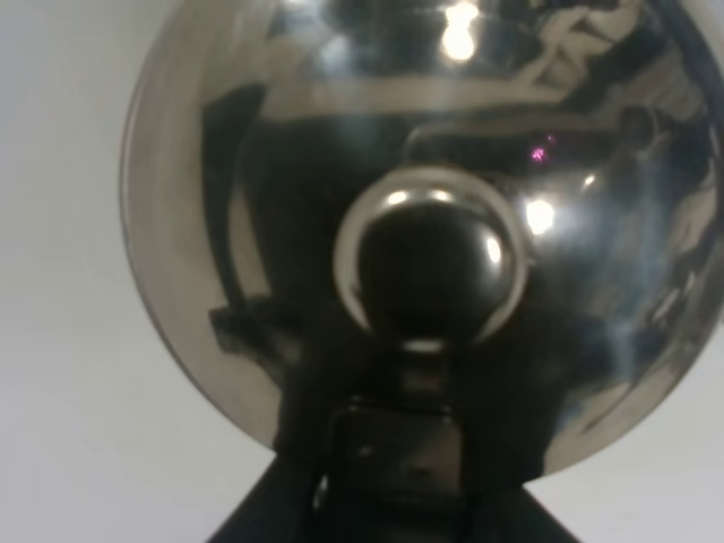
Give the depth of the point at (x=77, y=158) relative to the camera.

In this image, the depth of the point at (x=77, y=158) is roughly 29.5 cm.

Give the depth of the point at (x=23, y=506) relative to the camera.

In this image, the depth of the point at (x=23, y=506) is roughly 28.8 cm.

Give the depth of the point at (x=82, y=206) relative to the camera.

In this image, the depth of the point at (x=82, y=206) is roughly 29.7 cm.

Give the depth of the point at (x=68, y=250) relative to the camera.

In this image, the depth of the point at (x=68, y=250) is roughly 29.4 cm.

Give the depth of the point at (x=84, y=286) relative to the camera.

In this image, the depth of the point at (x=84, y=286) is roughly 29.9 cm.

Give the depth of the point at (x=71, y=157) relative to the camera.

In this image, the depth of the point at (x=71, y=157) is roughly 29.3 cm.

